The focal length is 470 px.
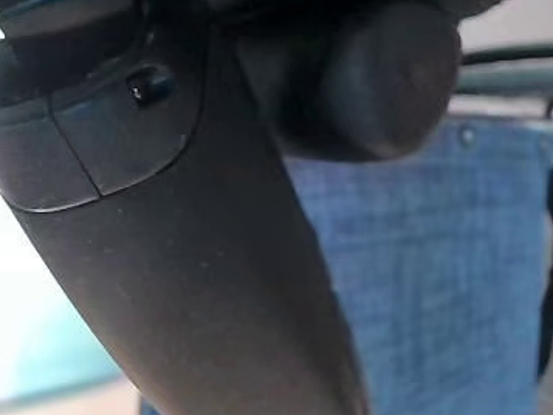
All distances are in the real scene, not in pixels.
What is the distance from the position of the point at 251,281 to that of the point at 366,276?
0.829 feet

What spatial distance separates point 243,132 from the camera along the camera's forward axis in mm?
58

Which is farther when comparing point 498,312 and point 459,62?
point 498,312

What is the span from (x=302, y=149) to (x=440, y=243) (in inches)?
11.54

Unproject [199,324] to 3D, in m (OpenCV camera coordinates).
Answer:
(-0.011, 0.016, 0.064)

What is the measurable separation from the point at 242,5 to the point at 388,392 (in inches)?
11.81

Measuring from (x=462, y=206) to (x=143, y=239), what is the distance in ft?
1.107

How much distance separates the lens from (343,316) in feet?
0.244

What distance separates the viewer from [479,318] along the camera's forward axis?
37.2 centimetres

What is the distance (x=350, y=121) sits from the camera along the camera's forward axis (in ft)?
0.221

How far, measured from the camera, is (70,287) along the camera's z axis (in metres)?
0.064

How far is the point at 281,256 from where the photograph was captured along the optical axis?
0.063 meters

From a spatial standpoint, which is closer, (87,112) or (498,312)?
(87,112)

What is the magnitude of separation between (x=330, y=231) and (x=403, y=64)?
22.7 centimetres

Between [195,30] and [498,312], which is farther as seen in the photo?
[498,312]

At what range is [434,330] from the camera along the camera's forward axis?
342mm

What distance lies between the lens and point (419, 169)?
332mm

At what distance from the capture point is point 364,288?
11.99 inches

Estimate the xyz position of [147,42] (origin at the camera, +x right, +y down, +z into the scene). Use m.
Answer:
(-0.015, -0.019, 0.054)

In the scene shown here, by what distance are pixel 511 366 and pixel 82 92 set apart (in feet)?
1.438

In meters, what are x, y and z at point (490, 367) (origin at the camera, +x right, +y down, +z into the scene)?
(0.171, 0.128, 0.384)
